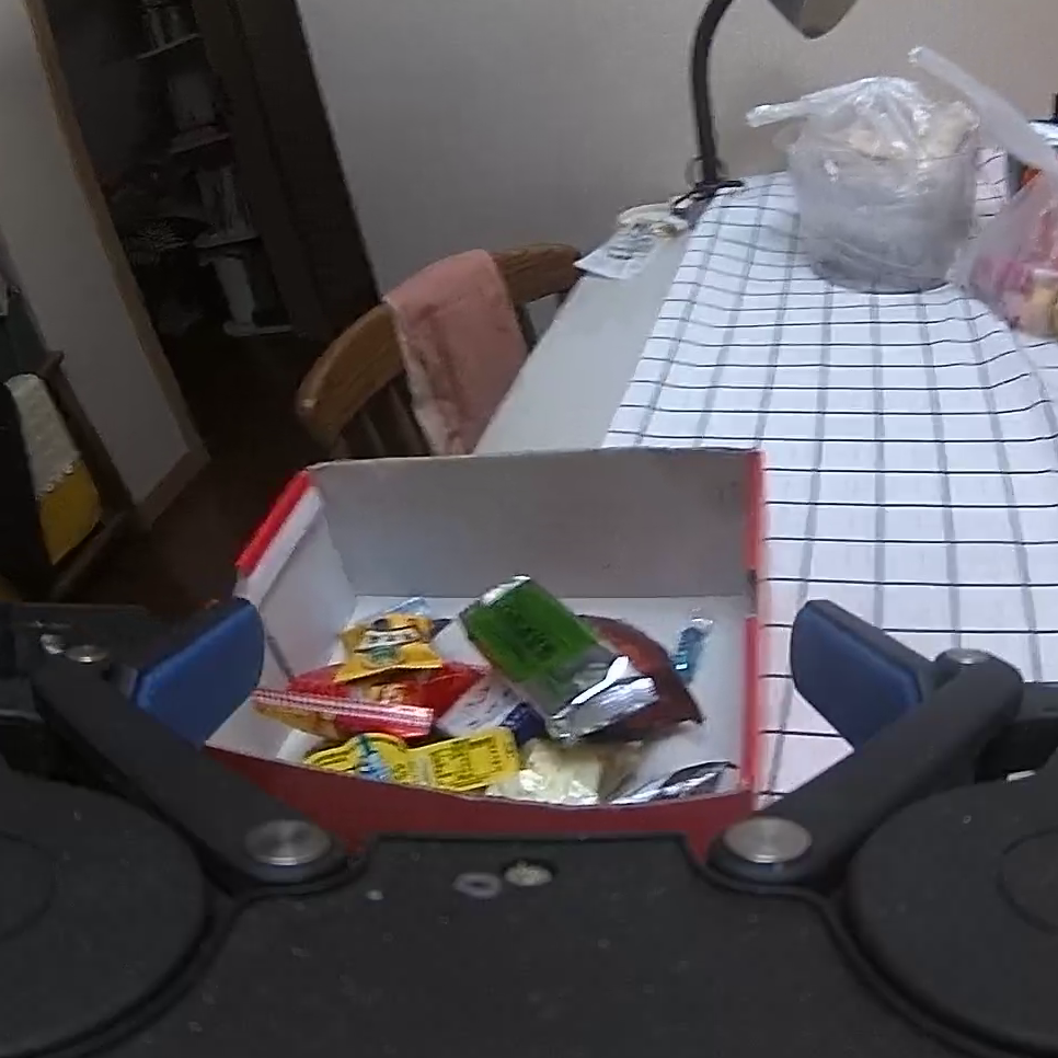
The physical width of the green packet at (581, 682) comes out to 45 millimetres.
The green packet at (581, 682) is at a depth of 348 millimetres.
